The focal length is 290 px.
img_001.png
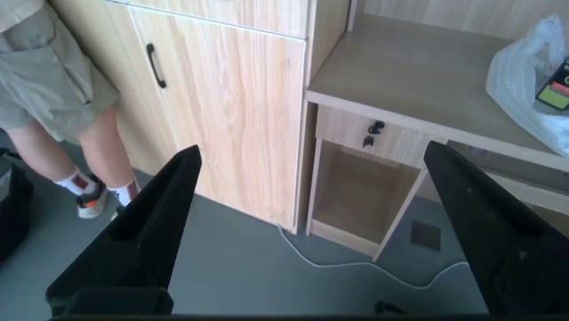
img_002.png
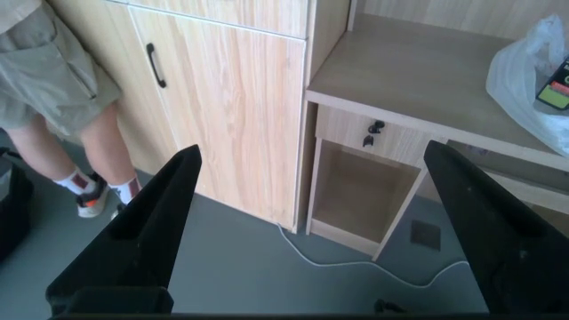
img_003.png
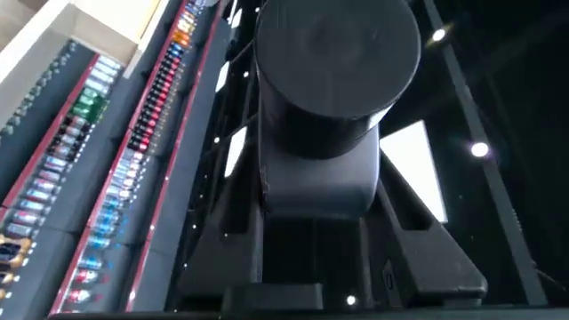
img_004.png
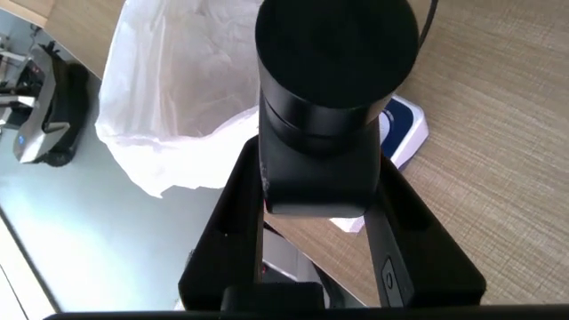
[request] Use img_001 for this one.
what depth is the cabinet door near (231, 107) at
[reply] Around 718 mm.
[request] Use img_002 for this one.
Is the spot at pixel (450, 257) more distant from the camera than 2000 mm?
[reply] No.
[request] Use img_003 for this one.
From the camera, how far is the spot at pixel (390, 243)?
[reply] Around 85 mm.
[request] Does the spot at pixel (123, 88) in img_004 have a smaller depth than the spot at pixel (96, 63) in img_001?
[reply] Yes.
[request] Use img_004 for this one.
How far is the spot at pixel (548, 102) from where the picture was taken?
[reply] Around 226 mm.
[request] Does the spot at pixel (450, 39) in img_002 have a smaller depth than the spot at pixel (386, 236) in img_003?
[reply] No.
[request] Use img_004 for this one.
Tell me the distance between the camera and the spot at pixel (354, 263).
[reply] Around 277 mm.
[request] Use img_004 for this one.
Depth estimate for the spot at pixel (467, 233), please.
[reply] Around 240 mm.
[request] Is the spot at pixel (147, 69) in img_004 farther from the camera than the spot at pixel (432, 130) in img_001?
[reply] No.
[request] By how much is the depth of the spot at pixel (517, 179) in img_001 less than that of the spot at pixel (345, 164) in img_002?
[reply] 558 mm.
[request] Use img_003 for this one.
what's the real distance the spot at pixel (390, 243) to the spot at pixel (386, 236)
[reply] Around 3 mm.
